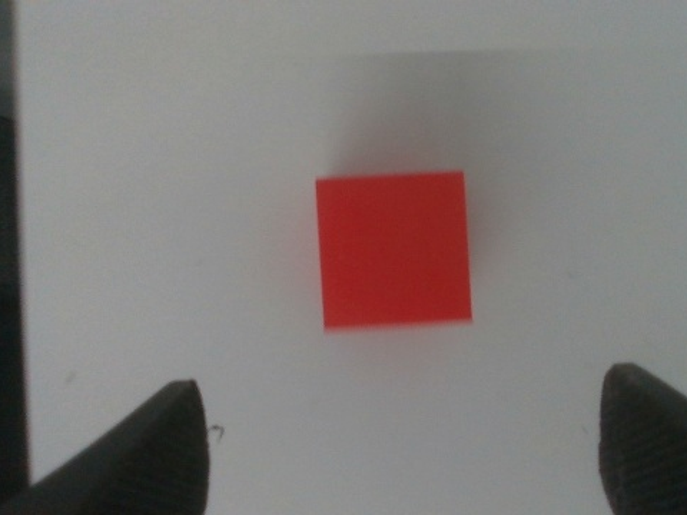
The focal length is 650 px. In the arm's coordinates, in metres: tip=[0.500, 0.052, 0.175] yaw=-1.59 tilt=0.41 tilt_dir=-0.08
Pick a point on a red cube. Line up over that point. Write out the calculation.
Red cube: pixel (397, 249)
Where the gripper would land: (394, 340)
Gap right in the picture ≈ 0.000 m
Gap up in the picture ≈ 0.034 m
Picture right, in the arm's axes = (cos(yaw), sin(yaw)) = (cos(-1.59), sin(-1.59)) = (-0.019, -1.000)
Picture up, in the arm's axes = (-sin(yaw), cos(yaw)) = (1.000, -0.019)
Move = gap right · picture right + gap up · picture up = 0.000 · (-0.019, -1.000) + 0.034 · (1.000, -0.019) = (0.034, -0.001) m
Target = tip + move = (0.500, 0.052) + (0.034, -0.001) = (0.534, 0.051) m
Distance to move = √(0.034² + (-0.001)²) = 0.034 m
Lined up before the move (within 0.02 m)? 0.034 ≥ 0.02, so no
